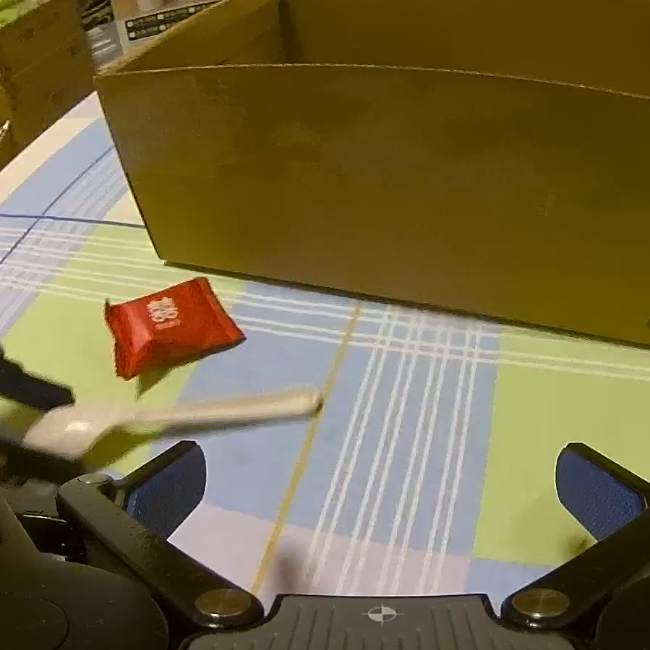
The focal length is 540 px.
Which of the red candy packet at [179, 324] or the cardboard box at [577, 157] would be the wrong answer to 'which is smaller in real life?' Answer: the cardboard box
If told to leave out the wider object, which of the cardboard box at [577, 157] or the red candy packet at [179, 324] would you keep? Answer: the red candy packet
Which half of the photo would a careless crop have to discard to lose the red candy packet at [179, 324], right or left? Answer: left
